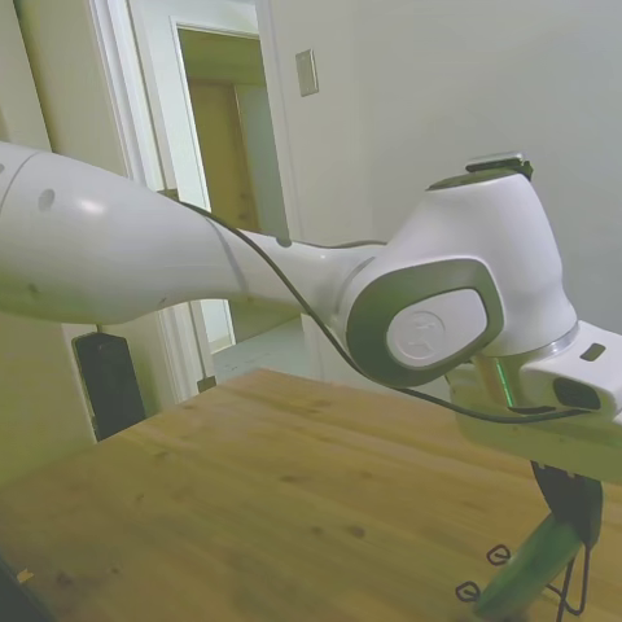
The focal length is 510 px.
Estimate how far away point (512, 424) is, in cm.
44.5
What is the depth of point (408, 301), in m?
0.332
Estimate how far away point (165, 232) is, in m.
0.341
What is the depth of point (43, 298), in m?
0.305
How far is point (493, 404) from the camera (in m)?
0.457
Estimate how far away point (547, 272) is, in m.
0.359
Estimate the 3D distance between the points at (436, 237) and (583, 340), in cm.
13.9
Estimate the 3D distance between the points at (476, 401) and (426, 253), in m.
0.186
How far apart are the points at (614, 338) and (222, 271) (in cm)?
30.6
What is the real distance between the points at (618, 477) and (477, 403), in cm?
12.7
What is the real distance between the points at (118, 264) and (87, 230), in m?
0.027
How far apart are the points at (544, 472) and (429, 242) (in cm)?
24.6
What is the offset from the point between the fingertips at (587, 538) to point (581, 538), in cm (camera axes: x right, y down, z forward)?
-1.1, -0.5, -1.0
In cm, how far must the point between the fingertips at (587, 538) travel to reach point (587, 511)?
5.2
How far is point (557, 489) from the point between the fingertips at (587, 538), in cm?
6.4
